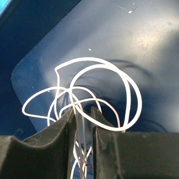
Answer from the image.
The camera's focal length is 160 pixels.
**Question:** Using depth, how far is point (23, 34) from point (130, 85) (millimetres)? No need to be exact. Reply in plain English.
**Answer:** Straight-line distance, point (23, 34) to point (130, 85): 99 millimetres.

**Question:** What's the camera's distance to point (130, 85) (millimetres)? No need to be exact. Reply in plain English.
**Answer:** From where the picture was taken, point (130, 85) is about 132 millimetres away.

**Question:** What is the distance between the camera and point (23, 34) (millimetres)? No need to be exact. Reply in plain English.
**Answer:** The range from the camera to point (23, 34) is 137 millimetres.

**Question:** What's the as-the-crow-flies distance from point (176, 27) to point (97, 84) (millimetres)? No need to be exact. Reply in plain English.
**Answer:** Point (176, 27) and point (97, 84) sit about 74 millimetres from each other.

**Question:** is the camera less than 50 millimetres away from point (176, 27)
**Answer:** no

**Question:** When you look at this picture and think about how far things are from the camera, which would you say is nearer, point (147, 125) or point (83, 108)? Reply in plain English.
**Answer:** In the comparison between point (147, 125) and point (83, 108), the closer to the camera is point (147, 125).

**Question:** Distance, point (147, 125) to point (125, 87) (millimetres)? No need to be exact. Reply in plain English.
**Answer:** A string stretched from point (147, 125) to point (125, 87) would measure 37 millimetres.

